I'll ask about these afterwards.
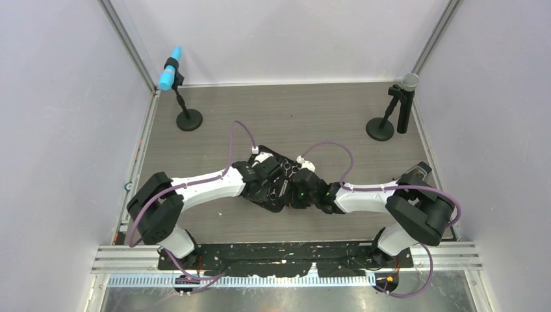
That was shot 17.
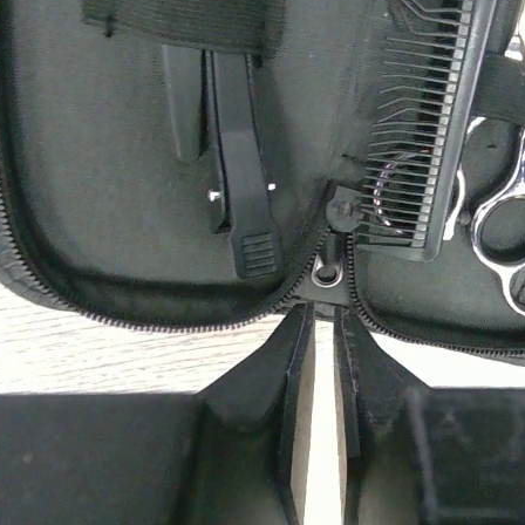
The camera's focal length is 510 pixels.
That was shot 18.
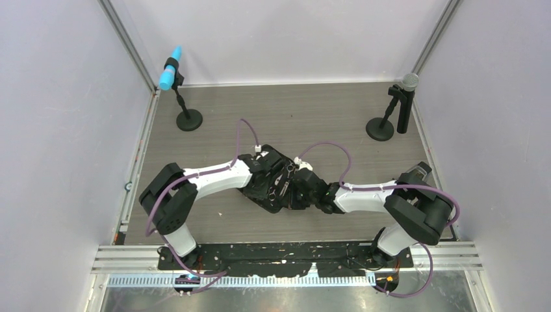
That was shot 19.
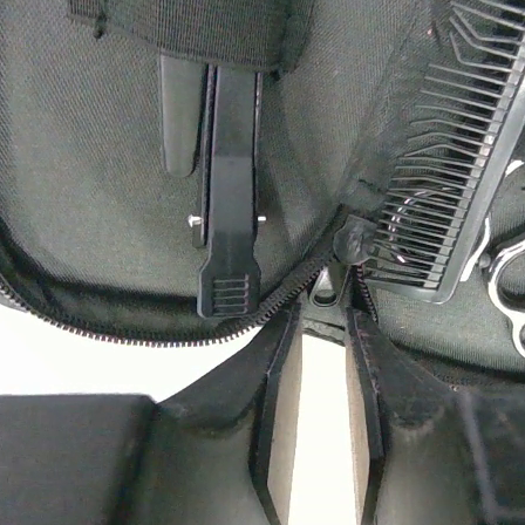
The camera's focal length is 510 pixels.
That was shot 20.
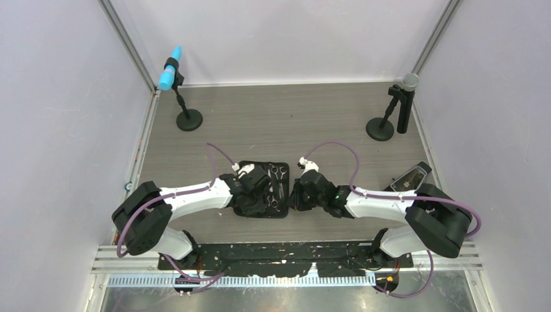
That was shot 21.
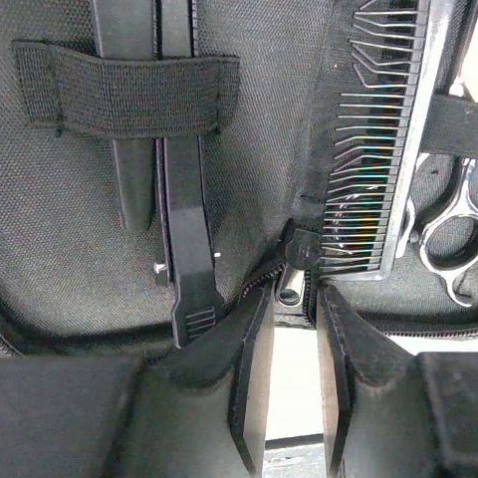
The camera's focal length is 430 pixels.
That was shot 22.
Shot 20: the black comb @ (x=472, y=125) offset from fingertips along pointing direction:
0.6 inches
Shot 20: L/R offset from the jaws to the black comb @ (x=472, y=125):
right 1.4 inches
